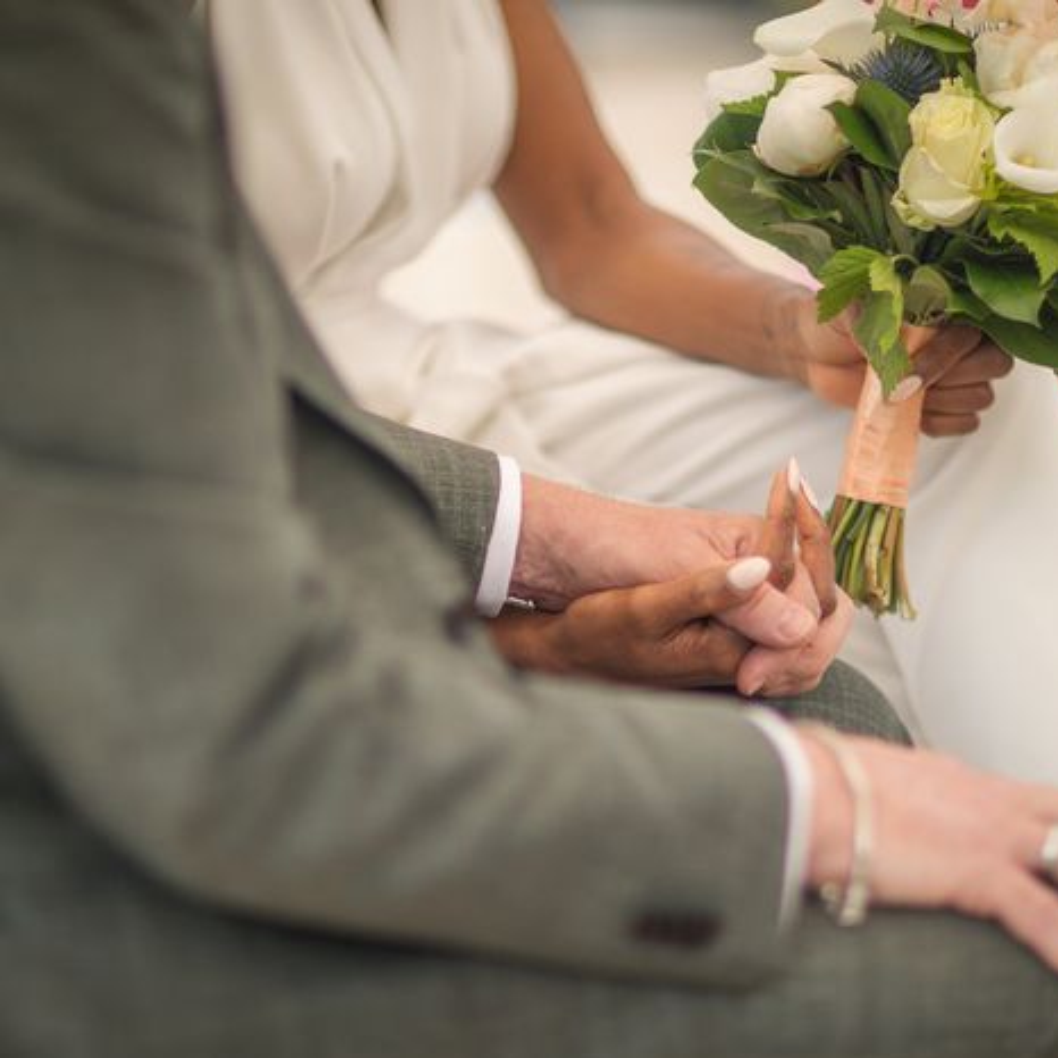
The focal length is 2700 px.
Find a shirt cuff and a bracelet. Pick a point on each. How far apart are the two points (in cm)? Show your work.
Shirt cuff: at (795, 809), depth ~ 96.1 cm
Bracelet: at (861, 854), depth ~ 98.5 cm
Offset in the image plane ~ 3.1 cm
Depth offset = 98.5 - 96.1 = 2.4 cm
Distance = sqrt(offset in the image plane**2 + depth offset**2) = sqrt(3.1**2 + 2.4**2) = 3.9 cm
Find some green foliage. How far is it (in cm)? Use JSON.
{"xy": [931, 271], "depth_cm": 122.0}
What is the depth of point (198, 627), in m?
0.871
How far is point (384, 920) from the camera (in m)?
0.906
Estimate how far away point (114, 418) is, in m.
0.870
